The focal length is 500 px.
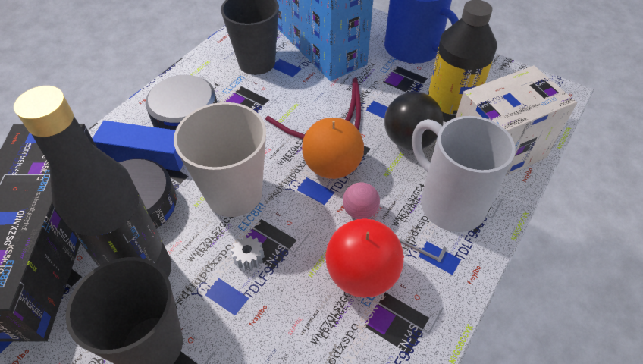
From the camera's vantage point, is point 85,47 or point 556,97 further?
point 85,47

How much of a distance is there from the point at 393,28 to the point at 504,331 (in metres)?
0.87

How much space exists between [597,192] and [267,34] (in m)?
1.25

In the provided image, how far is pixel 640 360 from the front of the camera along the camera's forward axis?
118.1cm

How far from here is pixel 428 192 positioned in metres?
0.52

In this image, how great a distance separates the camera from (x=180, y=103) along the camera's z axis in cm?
60.1

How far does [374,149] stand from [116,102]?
4.524 feet

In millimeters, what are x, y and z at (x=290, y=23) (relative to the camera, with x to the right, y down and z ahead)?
(-45, -225, 704)

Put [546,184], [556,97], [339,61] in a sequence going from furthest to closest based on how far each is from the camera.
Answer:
[339,61] → [546,184] → [556,97]

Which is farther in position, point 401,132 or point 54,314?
point 401,132

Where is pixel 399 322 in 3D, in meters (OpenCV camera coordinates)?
(0.073, 0.133, 0.470)

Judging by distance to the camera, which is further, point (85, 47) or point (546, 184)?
point (85, 47)

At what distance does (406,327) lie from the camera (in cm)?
46.7

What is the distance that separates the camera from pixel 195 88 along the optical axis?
0.62 metres

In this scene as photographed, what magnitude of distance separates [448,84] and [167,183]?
340mm

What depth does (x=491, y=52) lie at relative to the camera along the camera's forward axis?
0.55 m

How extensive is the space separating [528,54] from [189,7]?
4.497 feet

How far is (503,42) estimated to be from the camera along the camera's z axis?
1923 mm

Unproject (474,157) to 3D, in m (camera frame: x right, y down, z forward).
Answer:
(0.164, -0.026, 0.534)

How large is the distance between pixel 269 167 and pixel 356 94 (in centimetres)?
16.1

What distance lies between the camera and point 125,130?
0.58 meters

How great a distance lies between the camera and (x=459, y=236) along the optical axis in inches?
20.79

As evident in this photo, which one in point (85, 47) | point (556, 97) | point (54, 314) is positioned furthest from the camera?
point (85, 47)
